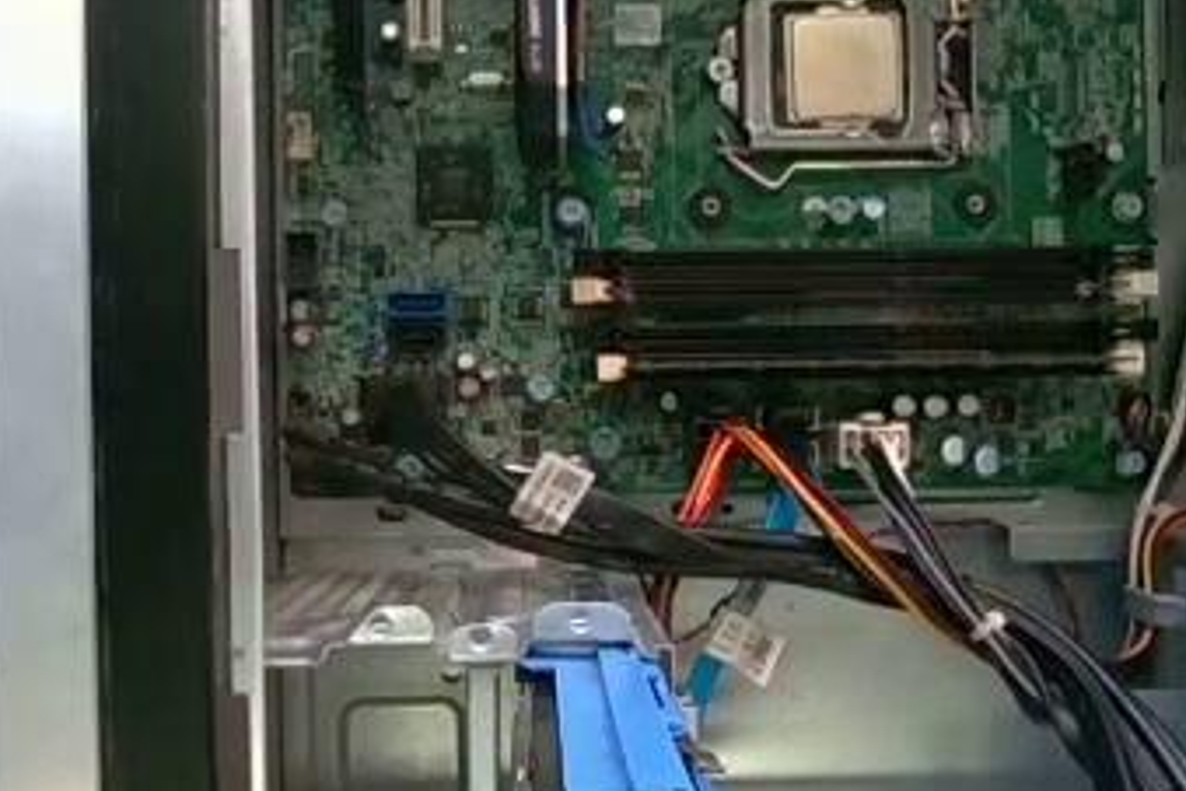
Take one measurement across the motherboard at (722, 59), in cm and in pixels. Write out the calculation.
Actual size ≈ 24.3 cm
Edges: (281, 59), (1145, 59)
Size in pixels = 1145 − 281 = 864 px
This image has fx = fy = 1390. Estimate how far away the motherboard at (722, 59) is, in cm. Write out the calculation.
Depth = focal length × actual size / size in pixels = 1390 × 24.3 / 864 = 39.1 cm
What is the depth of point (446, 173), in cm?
38.4
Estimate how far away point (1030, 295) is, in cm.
38.4
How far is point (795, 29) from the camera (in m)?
0.383
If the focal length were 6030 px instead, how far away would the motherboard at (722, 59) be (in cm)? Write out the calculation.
Depth = focal length × actual size / size in pixels = 6030 × 24.3 / 864 = 169.6 cm
